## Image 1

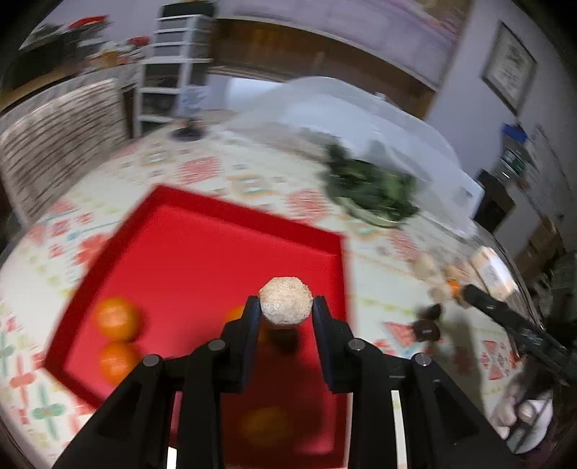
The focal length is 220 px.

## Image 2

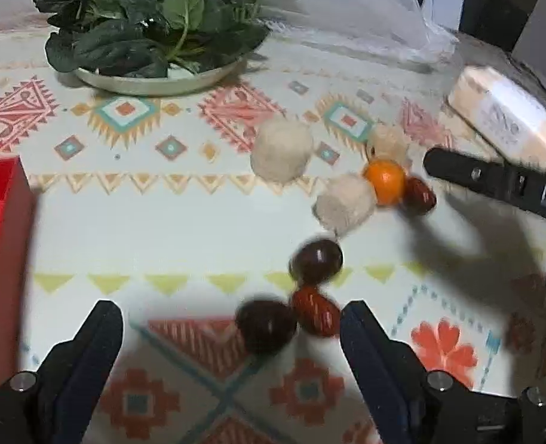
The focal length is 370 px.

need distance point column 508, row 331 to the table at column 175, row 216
About 0.235 m apart.
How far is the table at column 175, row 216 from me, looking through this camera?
The table at column 175, row 216 sits about 0.205 m away.
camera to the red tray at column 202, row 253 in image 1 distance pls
0.221 m, roughly.
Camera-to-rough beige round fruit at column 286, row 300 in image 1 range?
I'd estimate 0.111 m.
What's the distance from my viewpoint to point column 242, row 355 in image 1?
Looks like 0.078 m.
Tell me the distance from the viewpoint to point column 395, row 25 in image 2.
It's roughly 0.388 m from the lens.
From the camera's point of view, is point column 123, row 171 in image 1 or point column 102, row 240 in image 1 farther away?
Point column 123, row 171 in image 1 sits farther back.
